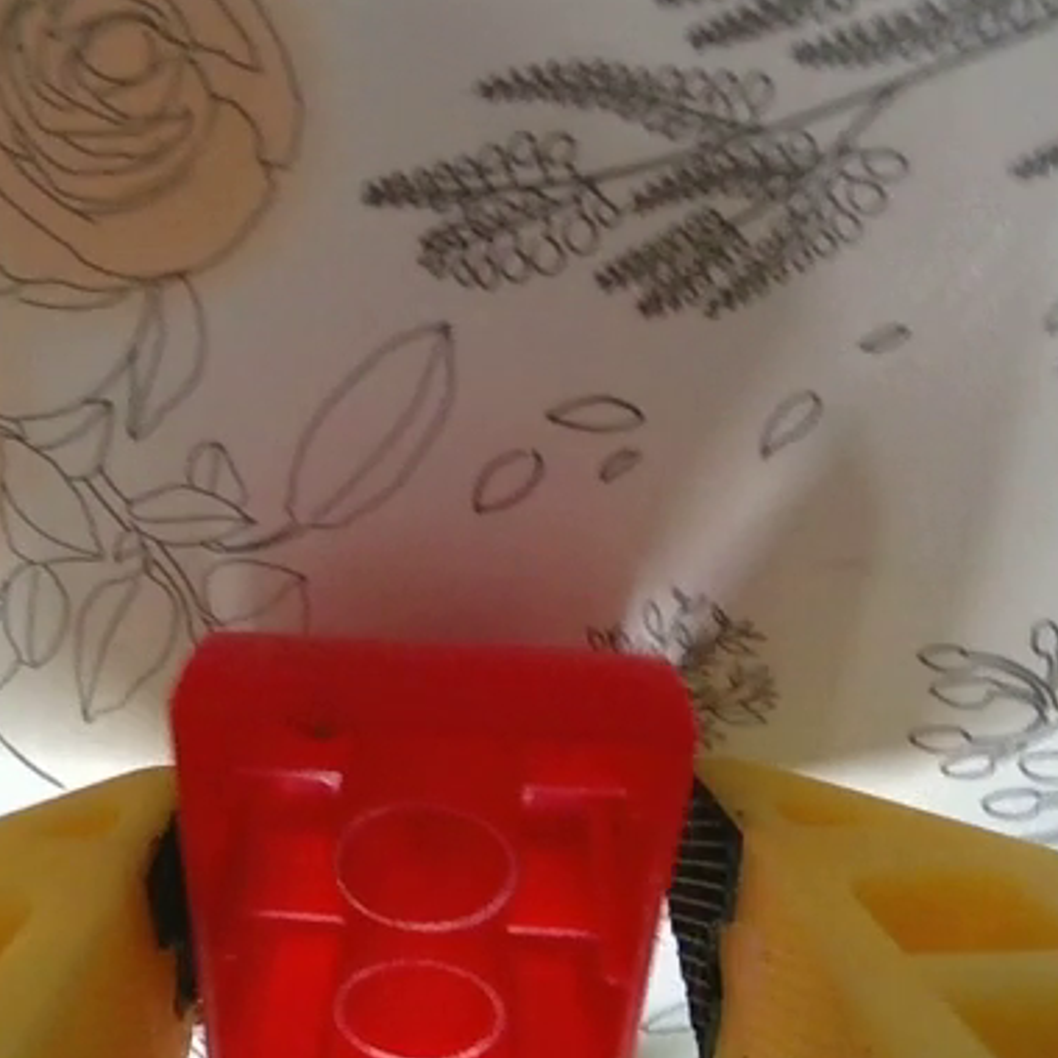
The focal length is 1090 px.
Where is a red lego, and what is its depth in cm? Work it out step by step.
Position in the image: (427, 761)
Edge pixels: (185, 850), (677, 850)
Size in pixels = 677 - 185 = 492 px
True size ≈ 3.6 cm
Distance from the camera = focal length * true size / size in pixels = 1090 * 3.6 / 492 = 8.0 cm
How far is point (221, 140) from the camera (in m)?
0.073
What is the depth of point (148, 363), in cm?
8.1
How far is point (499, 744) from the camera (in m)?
0.075
